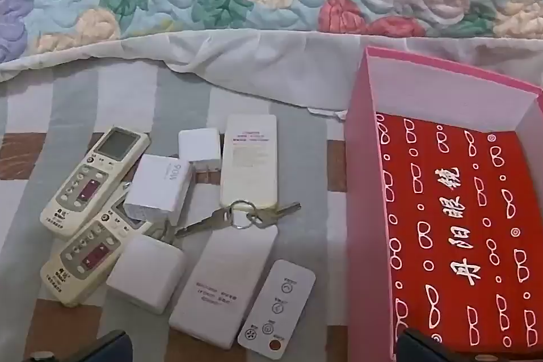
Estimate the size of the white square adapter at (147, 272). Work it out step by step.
Real size: about 5.7 cm
Edge pixels: (133, 299), (164, 242)
Size in pixels = sqrt((164 - 133)^2 + (299 - 242)^2) = 65 px
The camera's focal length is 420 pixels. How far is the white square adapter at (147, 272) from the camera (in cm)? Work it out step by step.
Depth = focal length * real size / size in pixels = 420 * 5.7 / 65 = 36.8 cm
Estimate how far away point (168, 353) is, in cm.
34.4
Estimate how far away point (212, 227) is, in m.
0.390
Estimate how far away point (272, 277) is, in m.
0.370
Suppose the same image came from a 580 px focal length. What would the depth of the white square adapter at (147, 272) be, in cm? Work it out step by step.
Depth = focal length * real size / size in pixels = 580 * 5.7 / 65 = 50.9 cm
